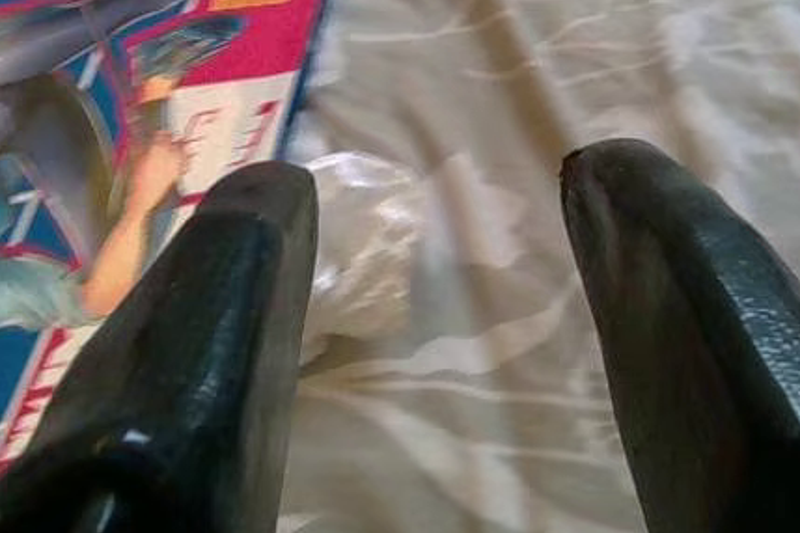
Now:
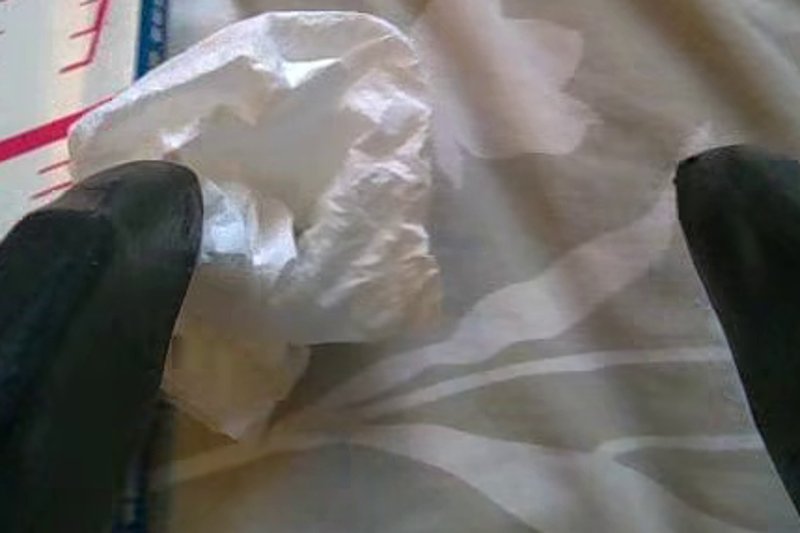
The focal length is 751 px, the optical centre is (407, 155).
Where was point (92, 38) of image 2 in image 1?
[249, 150]
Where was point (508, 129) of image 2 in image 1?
[470, 246]
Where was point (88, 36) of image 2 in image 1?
[247, 149]
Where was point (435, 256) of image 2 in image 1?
[410, 304]
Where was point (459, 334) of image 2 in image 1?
[416, 357]
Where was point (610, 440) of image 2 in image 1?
[494, 445]
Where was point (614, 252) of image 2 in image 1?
[519, 329]
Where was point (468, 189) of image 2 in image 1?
[440, 276]
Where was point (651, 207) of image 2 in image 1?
[546, 308]
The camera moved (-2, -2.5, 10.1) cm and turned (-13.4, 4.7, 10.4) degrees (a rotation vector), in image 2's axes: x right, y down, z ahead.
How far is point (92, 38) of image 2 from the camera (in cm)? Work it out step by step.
In image 1: (249, 150)
Lens distortion: small
With the camera's turn undone = (249, 150) rotated by (13.4, -4.7, -10.4) degrees = (164, 6)
Disparity in x = 164 − 92 = 72 px
Pixels from centre = 164 − 407 = -243 px
Depth = (focal length × move right − pixels from centre × move ahead) ÷ disparity = (751 × (-2) − (-243) × 10.1) ÷ 72 = (-1502 − (-2454.3)) ÷ 72 = 952.3 ÷ 72 = 13.2 cm
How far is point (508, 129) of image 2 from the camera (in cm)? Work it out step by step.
In image 1: (470, 246)
Lens distortion: small
With the camera's turn undone = (470, 246) rotated by (13.4, -4.7, -10.4) degrees = (408, 63)
Disparity in x = 408 − 508 = -100 px
Pixels from centre = 408 − 407 = 1 px
Depth = (focal length × move right − pixels from centre × move ahead) ÷ disparity = (751 × (-2) − 1 × 10.1) ÷ (-100) = (-1502 − 10.1) ÷ (-100) = -1512.1 ÷ (-100) = 15.1 cm
